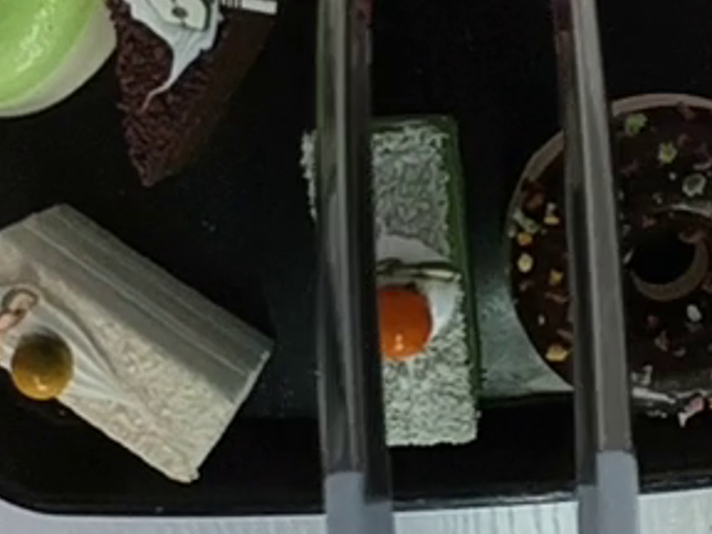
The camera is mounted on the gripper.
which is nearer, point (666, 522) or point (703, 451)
point (703, 451)
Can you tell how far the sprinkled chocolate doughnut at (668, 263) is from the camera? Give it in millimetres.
~170 mm
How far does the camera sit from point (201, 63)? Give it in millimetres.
~161 mm
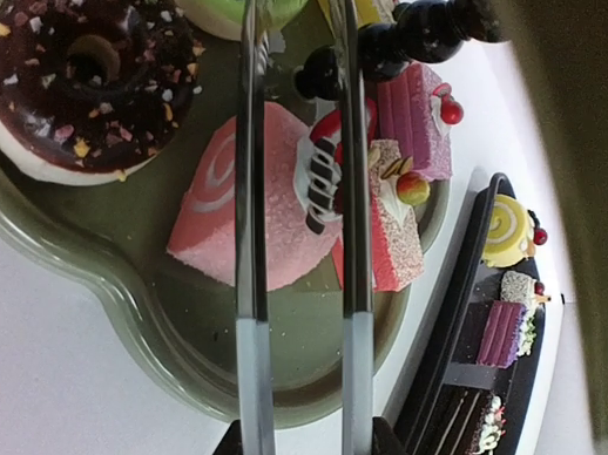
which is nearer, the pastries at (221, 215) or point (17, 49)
point (17, 49)
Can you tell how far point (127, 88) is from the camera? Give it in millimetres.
~95 mm
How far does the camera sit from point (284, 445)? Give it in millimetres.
~163 mm
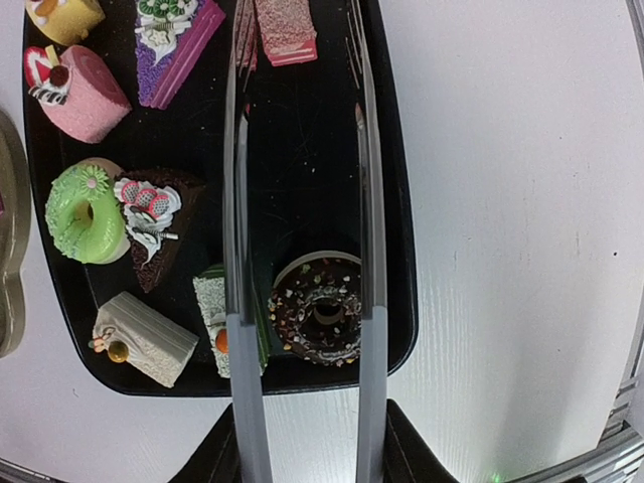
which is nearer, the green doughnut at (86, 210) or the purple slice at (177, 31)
the purple slice
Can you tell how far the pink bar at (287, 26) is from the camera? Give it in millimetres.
~150 mm
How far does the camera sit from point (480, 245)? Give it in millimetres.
~205 mm
